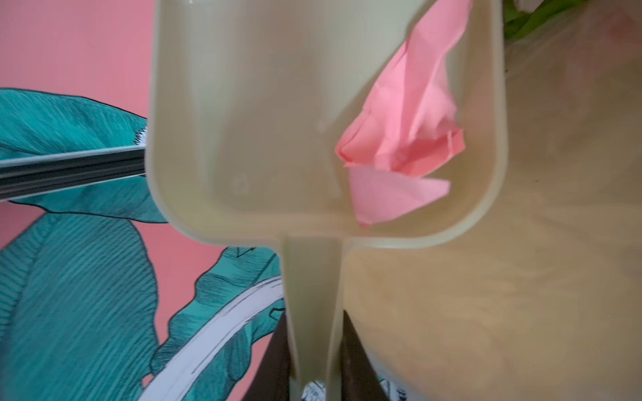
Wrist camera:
<question>Which sits closer to the camera, point (51, 292) or point (117, 151), in this frame?</question>
<answer>Point (51, 292).</answer>
<question>Which sits closer to the camera, point (83, 143) or point (366, 119), in this frame?</question>
<answer>Point (366, 119).</answer>
<question>Which sits closer to the camera, point (340, 359) or point (141, 378), in this frame?</question>
<answer>Point (340, 359).</answer>
<question>depth from camera for point (114, 349)</question>
<answer>29.2 cm.</answer>
<question>Distance from point (114, 349) to point (51, 292)?</question>
<answer>10.7 cm.</answer>
